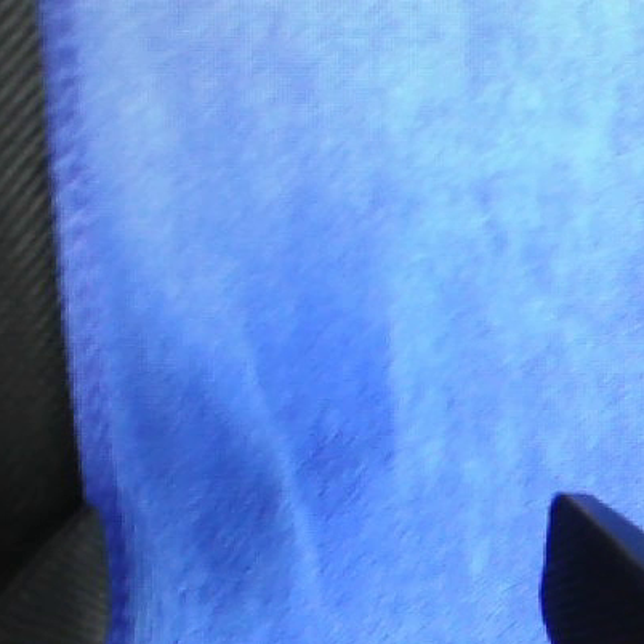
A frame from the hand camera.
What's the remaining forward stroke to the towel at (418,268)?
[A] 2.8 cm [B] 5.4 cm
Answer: B
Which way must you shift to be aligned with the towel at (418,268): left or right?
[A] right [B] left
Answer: A
